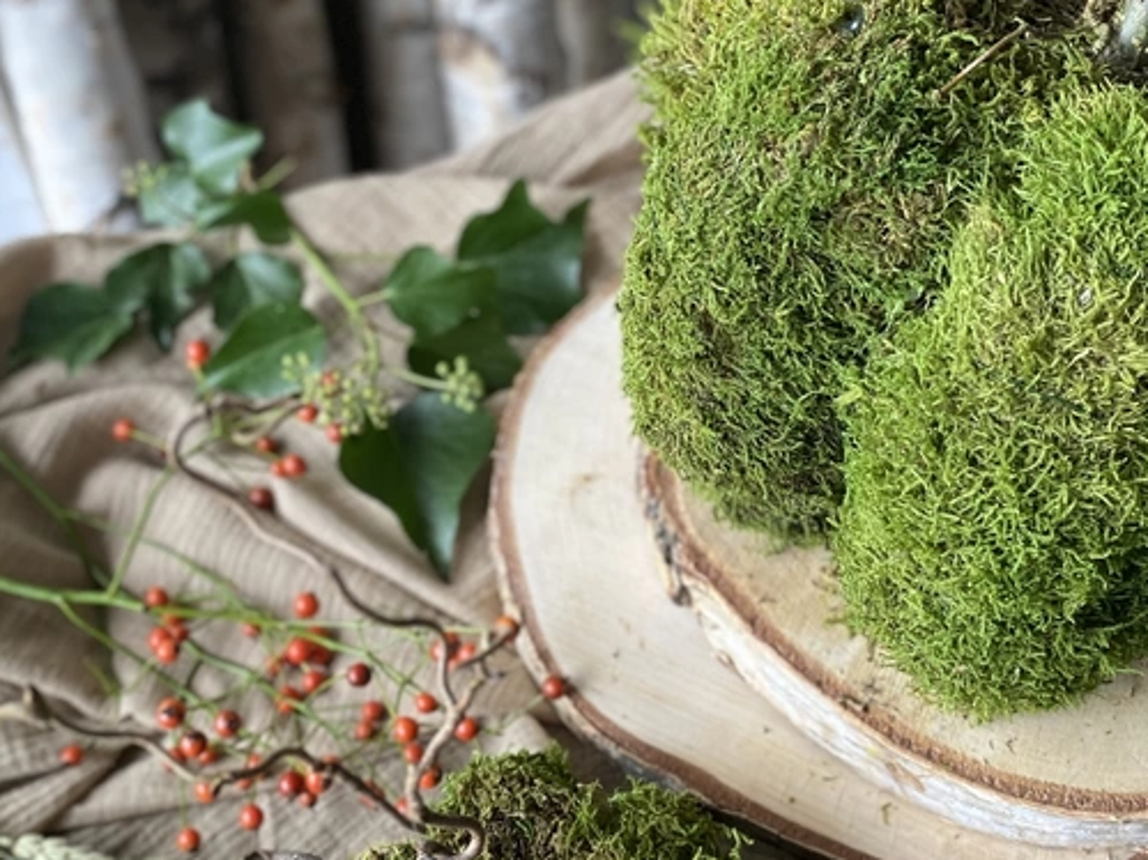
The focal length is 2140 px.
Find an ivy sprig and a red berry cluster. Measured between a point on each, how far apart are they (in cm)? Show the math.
Ivy sprig: at (291, 343), depth ≈ 71.8 cm
Red berry cluster: at (297, 684), depth ≈ 66.2 cm
Offset in the image plane ≈ 10.7 cm
Depth offset = 71.8 − 66.2 = 5.6 cm
Straight-line distance = √(offset in the image plane² + depth offset²) = √(10.7² + 5.6²) = 12.1 cm
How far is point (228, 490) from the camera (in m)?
0.716
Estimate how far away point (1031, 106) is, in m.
0.518
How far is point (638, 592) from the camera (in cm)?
67.0
